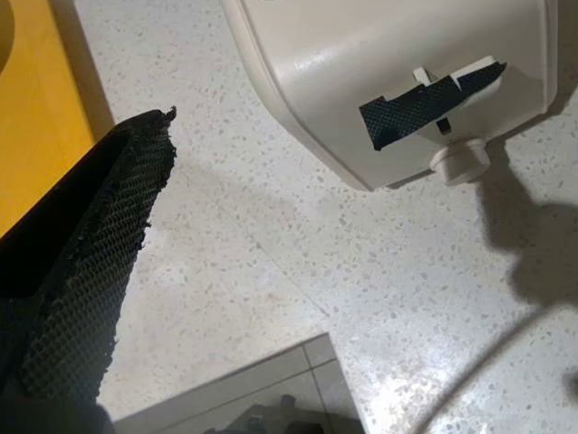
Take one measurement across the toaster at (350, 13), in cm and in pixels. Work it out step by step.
Actual size: about 13.2 cm
Edge pixels: (226, 13), (556, 13)
Size in pixels = 556 - 226 = 330 px
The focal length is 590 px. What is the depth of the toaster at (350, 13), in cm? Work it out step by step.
Depth = focal length * actual size / size in pixels = 590 * 13.2 / 330 = 23.6 cm
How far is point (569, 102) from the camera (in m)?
0.360
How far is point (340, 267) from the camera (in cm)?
37.8
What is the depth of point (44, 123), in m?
0.467
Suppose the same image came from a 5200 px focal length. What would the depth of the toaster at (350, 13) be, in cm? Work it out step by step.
Depth = focal length * actual size / size in pixels = 5200 * 13.2 / 330 = 208.0 cm
